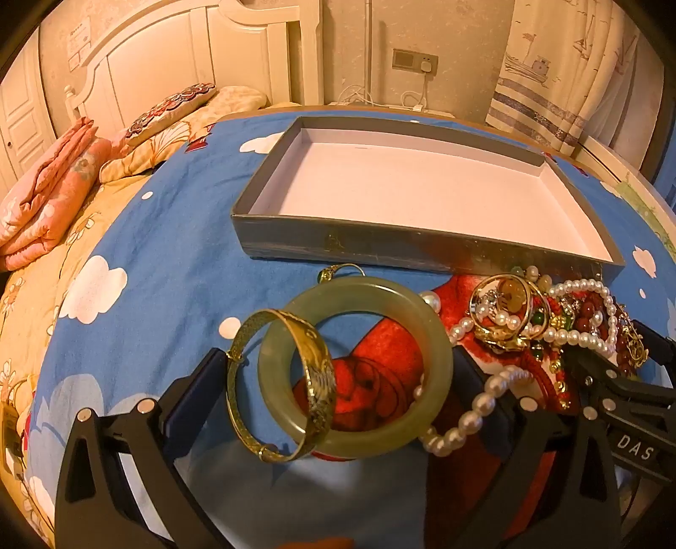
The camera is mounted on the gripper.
what depth is the spot at pixel (308, 93) at
About 80.8 centimetres
Which is closest to the camera between the spot at pixel (274, 207) and the spot at pixel (134, 316)?
The spot at pixel (134, 316)
Please tell me whether the spot at pixel (227, 456) or the spot at pixel (290, 279) is farther from the camera.
The spot at pixel (290, 279)
Which of the spot at pixel (390, 82) and the spot at pixel (515, 421) is at the front, depth-wise?
The spot at pixel (515, 421)
Find the real distance, not the image one, between the spot at pixel (274, 207) and the spot at pixel (308, 93).
About 91.7 centimetres
What's the distance between the spot at pixel (515, 421) and the spot at pixel (134, 316)?
About 19.3 centimetres
